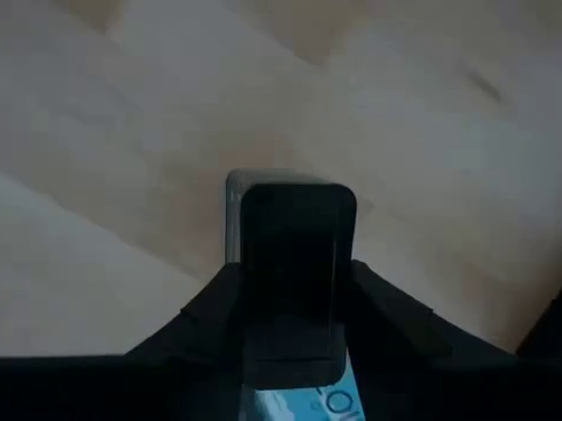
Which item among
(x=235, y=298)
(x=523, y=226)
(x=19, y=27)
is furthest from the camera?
(x=523, y=226)

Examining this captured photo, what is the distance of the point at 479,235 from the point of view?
0.225m

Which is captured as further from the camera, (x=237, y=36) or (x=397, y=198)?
(x=397, y=198)

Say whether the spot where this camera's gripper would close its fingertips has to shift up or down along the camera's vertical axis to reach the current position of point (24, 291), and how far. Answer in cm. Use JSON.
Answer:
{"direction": "down", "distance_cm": 2.5}

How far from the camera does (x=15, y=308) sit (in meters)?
0.197

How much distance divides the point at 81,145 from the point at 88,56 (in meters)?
0.044

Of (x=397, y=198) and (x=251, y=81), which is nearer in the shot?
(x=251, y=81)

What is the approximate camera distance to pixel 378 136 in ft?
0.682

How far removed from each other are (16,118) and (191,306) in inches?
6.69

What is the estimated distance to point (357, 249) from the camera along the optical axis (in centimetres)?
21.7

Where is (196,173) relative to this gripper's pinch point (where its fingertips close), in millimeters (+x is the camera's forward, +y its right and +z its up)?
(88, -49, 38)

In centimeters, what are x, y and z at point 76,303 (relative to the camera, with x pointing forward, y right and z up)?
(20.1, -11.2, -5.1)

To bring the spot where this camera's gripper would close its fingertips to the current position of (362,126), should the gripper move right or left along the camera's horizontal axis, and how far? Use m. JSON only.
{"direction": "right", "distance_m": 0.039}

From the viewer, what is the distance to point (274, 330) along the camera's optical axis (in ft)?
0.318

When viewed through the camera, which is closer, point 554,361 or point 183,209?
point 183,209

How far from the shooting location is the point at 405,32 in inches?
7.91

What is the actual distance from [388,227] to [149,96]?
5.74 inches

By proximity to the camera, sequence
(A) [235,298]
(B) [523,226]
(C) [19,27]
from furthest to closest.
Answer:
(B) [523,226] → (C) [19,27] → (A) [235,298]

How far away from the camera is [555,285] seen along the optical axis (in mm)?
238

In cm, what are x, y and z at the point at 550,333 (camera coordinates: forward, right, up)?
(23.6, 16.1, -7.4)

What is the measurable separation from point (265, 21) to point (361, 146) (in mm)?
81

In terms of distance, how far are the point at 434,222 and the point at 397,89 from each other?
7.7 centimetres

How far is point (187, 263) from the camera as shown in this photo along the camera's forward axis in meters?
0.205

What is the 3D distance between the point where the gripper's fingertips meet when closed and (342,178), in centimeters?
11.0

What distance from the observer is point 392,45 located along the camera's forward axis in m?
0.201

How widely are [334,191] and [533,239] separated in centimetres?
19.2

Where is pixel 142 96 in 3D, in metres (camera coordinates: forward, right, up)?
(0.188, -0.070, 0.058)
